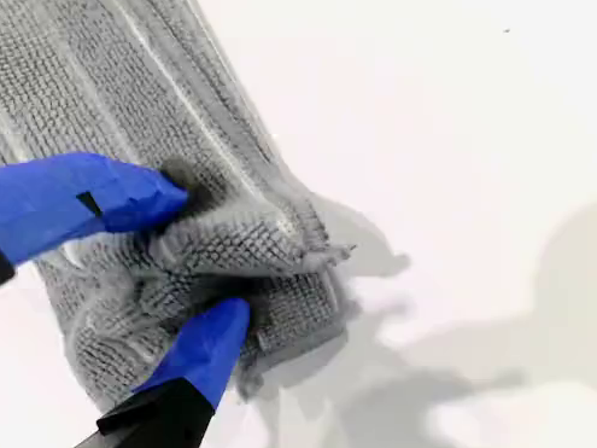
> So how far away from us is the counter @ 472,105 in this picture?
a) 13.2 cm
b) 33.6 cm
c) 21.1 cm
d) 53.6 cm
a)
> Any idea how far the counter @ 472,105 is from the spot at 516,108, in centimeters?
1.0 cm.
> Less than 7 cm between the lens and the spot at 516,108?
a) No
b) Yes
a)
